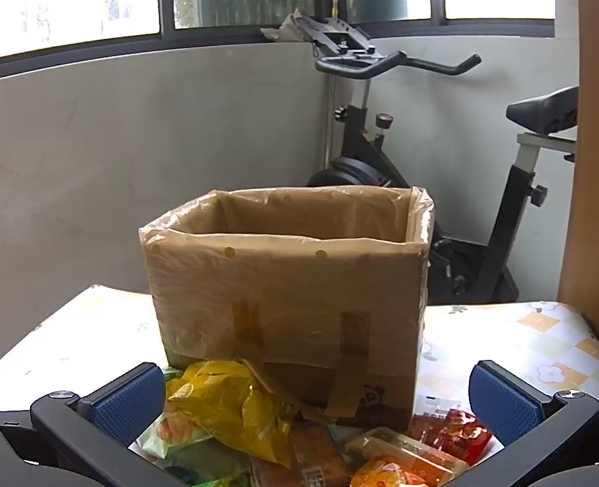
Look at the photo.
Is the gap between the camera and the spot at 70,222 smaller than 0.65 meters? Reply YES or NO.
NO

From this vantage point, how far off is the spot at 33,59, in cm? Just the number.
119.5

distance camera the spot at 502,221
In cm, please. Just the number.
112.6

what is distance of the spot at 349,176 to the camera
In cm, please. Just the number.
147.2

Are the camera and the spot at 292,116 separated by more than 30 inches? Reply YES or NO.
YES

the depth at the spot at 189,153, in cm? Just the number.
149.3

